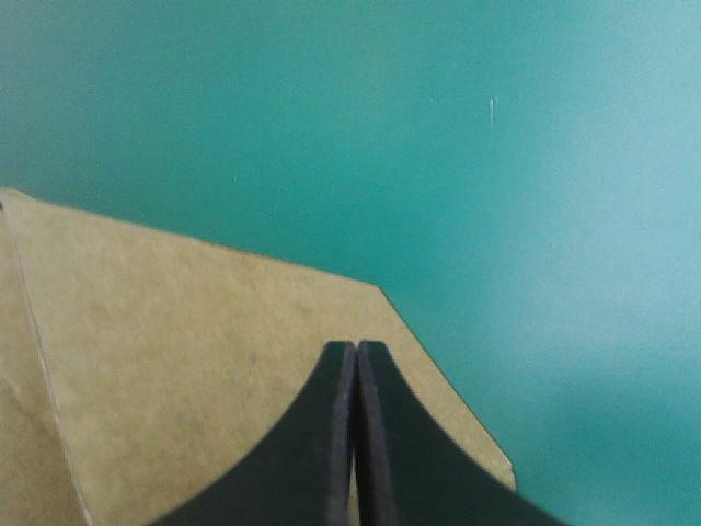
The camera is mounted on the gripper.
which of the surface at (652, 450) and the surface at (491, 255) does the camera see from farther away
Answer:
the surface at (491, 255)
I want to know how far the surface at (613, 67) is from the camera. A rough figure will do.
Answer:
248 mm
What distance is the surface at (665, 91) from the camera at? A rough figure will do.
Answer:
236 mm
Tell me how far it is between the surface at (652, 450) and the surface at (321, 44). A rough figure will do.
Answer:
273 mm
Of the two, the surface at (487, 56) and the surface at (321, 44), which is closest to the camera?
Answer:
the surface at (487, 56)
